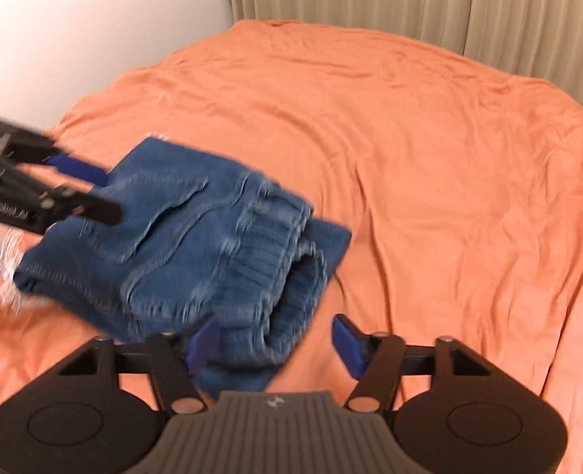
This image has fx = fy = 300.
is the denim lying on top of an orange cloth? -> yes, it is
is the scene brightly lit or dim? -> brightly lit
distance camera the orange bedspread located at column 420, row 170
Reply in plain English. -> Approximately 37.3 centimeters.
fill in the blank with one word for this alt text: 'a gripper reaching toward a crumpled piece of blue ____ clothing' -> denim
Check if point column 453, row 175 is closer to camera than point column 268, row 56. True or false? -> true
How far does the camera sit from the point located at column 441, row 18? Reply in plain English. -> The depth is 100.7 centimeters.
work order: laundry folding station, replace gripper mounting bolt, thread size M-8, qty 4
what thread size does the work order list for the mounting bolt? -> M-8
